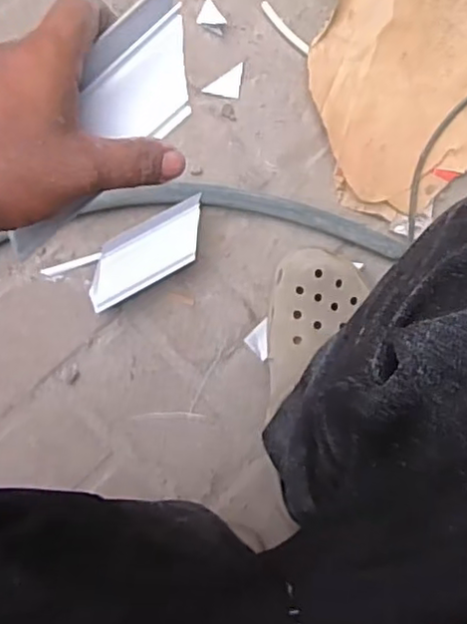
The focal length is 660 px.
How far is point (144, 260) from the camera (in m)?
0.675
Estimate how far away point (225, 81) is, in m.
0.710
